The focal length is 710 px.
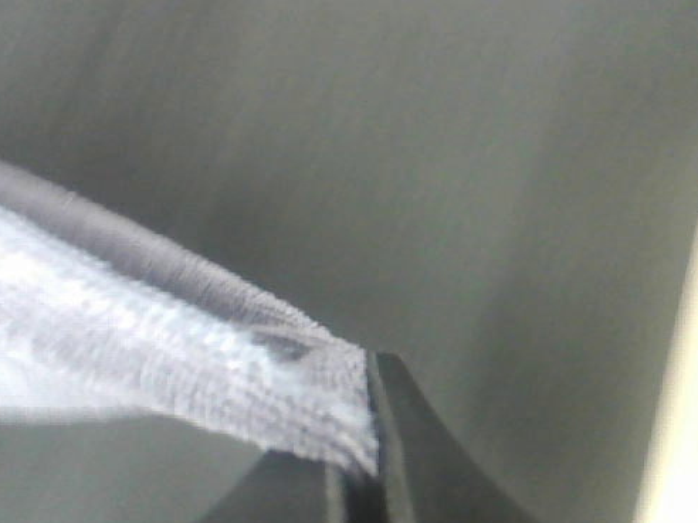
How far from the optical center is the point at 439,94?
0.413 metres

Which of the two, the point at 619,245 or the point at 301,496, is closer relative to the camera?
the point at 301,496

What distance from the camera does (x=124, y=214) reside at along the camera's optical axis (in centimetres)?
40.0

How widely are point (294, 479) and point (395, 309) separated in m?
0.302

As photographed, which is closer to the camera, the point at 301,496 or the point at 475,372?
the point at 301,496

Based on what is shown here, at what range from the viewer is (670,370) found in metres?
0.367

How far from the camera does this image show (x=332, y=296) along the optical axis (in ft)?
1.257

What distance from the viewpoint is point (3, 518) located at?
14.09 inches

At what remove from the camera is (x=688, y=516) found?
34.1cm

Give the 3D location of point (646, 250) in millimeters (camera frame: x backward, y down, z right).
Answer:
(-385, -6, 161)

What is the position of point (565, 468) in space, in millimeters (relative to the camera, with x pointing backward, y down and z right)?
(-357, 102, 107)

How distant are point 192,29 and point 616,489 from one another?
34.8 cm

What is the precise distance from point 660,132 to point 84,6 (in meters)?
0.353

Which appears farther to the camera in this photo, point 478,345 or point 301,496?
point 478,345

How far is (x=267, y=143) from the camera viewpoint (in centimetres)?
40.8

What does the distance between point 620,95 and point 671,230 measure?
0.276ft

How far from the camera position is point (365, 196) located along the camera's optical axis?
398 millimetres

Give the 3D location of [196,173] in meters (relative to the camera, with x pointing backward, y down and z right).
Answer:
(-0.405, -0.050, -0.087)

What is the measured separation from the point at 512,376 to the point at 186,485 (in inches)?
6.79

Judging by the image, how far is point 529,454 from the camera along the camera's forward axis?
0.359 metres

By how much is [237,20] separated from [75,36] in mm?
99
